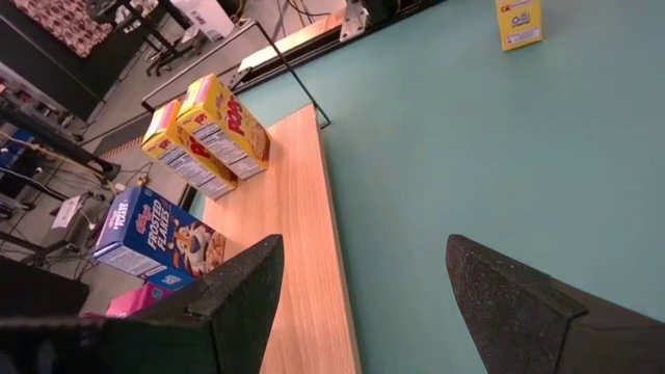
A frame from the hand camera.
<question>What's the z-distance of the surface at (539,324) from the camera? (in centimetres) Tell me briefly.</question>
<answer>6.5 centimeters or so.</answer>
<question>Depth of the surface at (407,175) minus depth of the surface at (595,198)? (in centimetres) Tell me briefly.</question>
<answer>Just about 11.0 centimeters.</answer>
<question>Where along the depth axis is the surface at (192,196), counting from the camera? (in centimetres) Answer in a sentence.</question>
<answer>That's 59.6 centimeters.</answer>
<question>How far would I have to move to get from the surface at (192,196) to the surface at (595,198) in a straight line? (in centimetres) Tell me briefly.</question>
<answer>Just about 56.8 centimeters.</answer>
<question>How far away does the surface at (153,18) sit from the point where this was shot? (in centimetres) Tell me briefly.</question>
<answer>Roughly 439.2 centimeters from the viewpoint.</answer>
